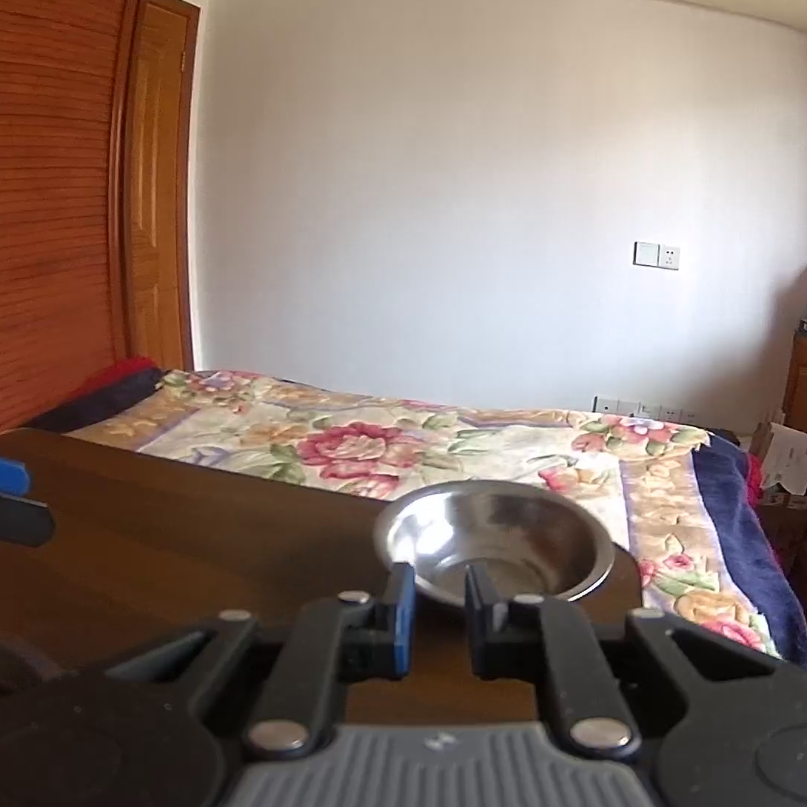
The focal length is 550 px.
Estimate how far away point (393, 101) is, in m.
1.733
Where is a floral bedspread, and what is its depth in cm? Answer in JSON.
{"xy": [631, 469], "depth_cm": 106.0}
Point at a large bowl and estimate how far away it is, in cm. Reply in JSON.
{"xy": [536, 543], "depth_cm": 31.0}
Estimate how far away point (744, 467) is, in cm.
107.3
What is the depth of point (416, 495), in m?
0.326
